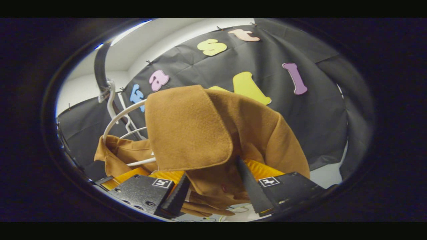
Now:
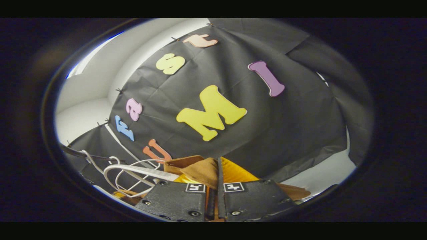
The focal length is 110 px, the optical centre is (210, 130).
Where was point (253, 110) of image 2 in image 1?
[276, 102]
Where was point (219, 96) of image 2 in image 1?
[250, 82]
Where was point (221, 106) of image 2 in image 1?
[249, 91]
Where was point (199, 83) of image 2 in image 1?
[236, 68]
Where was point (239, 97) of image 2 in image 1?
[267, 88]
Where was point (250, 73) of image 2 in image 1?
[282, 70]
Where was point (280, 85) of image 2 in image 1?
[304, 86]
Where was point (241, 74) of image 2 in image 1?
[274, 69]
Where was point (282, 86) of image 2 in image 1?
[305, 88]
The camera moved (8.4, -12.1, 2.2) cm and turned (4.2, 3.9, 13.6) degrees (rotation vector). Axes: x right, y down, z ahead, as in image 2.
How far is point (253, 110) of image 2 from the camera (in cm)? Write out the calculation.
Match in image 1: (276, 102)
Lens distortion: too large to triangulate
Estimated depth ≈ 67.3 cm
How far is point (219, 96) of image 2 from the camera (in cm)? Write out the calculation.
Match in image 1: (250, 82)
Lens distortion: too large to triangulate
Estimated depth ≈ 67.1 cm
